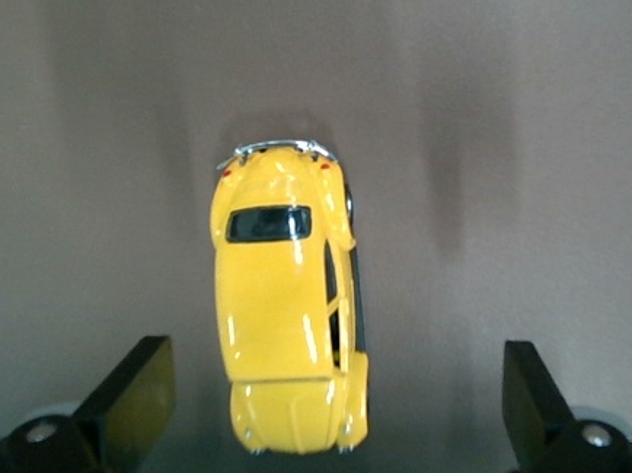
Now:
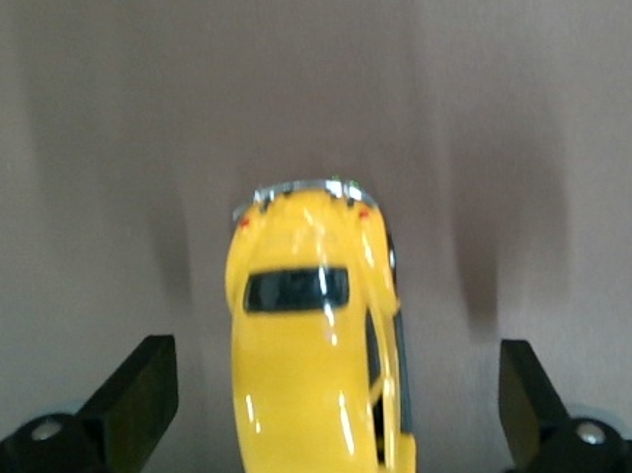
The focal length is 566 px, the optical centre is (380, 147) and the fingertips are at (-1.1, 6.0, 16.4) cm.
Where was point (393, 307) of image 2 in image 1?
[349, 242]
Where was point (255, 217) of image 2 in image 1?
[236, 169]
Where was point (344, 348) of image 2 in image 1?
[307, 271]
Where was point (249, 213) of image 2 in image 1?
[231, 165]
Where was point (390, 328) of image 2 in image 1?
[346, 258]
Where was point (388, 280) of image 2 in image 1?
[344, 220]
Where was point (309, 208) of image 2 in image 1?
[280, 161]
